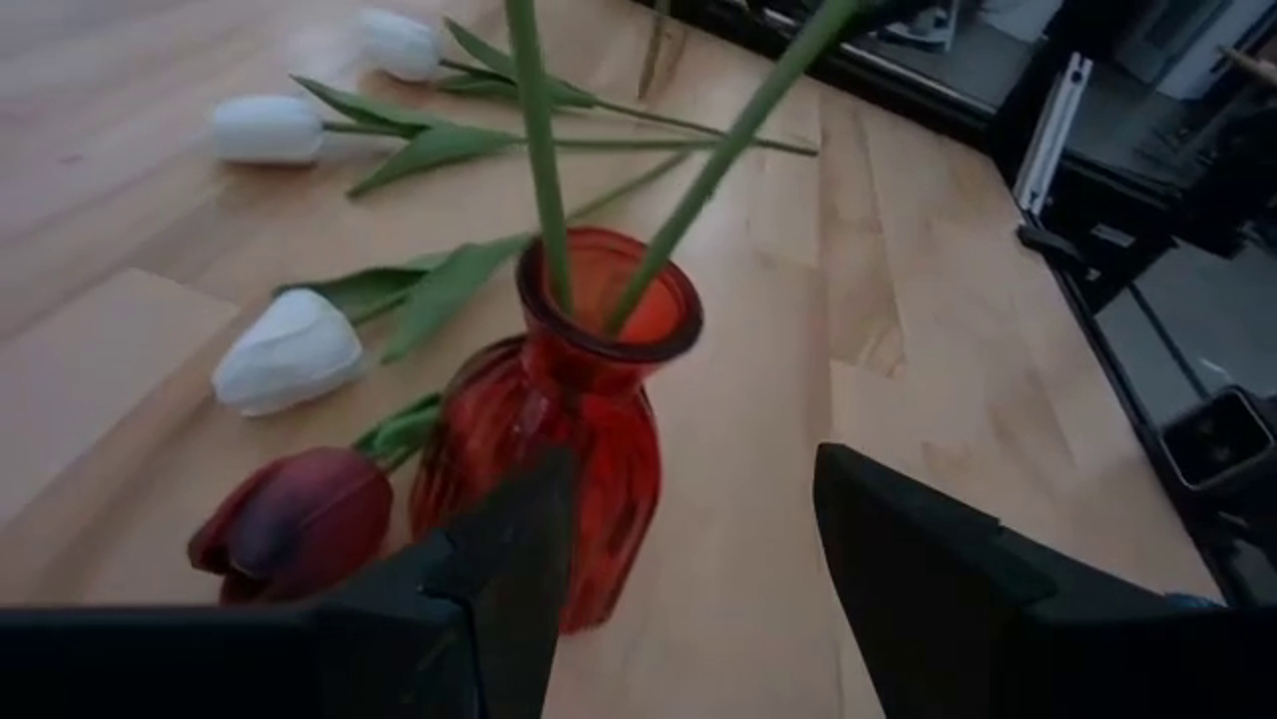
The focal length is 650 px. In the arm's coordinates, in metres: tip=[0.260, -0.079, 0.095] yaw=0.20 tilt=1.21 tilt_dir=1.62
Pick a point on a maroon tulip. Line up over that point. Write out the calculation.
Maroon tulip: pixel (300, 524)
Spot straight below the gripper: (541, 699)
Gap right in the image ~ -0.069 m
Gap up in the image ~ 0.020 m
Image right, in the arm's axes = (cos(yaw), sin(yaw)) = (cos(0.20), sin(0.20)) = (0.980, 0.199)
Image up, in the arm's axes = (-sin(yaw), cos(yaw)) = (-0.199, 0.980)
Move = gap right * image right + gap up * image up = -0.069 * (0.980, 0.199) + 0.020 * (-0.199, 0.980) = (-0.072, 0.006) m
New position = tip + move = (0.260, -0.079) + (-0.072, 0.006) = (0.188, -0.073) m
Distance to move = sqrt((-0.072)**2 + 0.006**2) = 0.072 m
Lined up to begin with (within 0.02 m)? 0.072 >= 0.02, so no
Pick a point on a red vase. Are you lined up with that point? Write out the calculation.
Red vase: pixel (569, 418)
Spot straight below the gripper: (541, 699)
Gap right in the image ~ -0.019 m, ignoring height (the point only appears right of the landing spot because of the viewpoint)
Gap up in the image ~ 0.026 m
Image right, in the arm's axes = (cos(yaw), sin(yaw)) = (cos(0.20), sin(0.20)) = (0.980, 0.199)
Image up, in the arm's axes = (-sin(yaw), cos(yaw)) = (-0.199, 0.980)
Move = gap right * image right + gap up * image up = -0.019 * (0.980, 0.199) + 0.026 * (-0.199, 0.980) = (-0.024, 0.022) m
New position = tip + move = (0.260, -0.079) + (-0.024, 0.022) = (0.236, -0.057) m
Distance to move = sqrt((-0.024)**2 + 0.022**2) = 0.033 m
Lined up (within 0.02 m)? 0.033 >= 0.02, so no
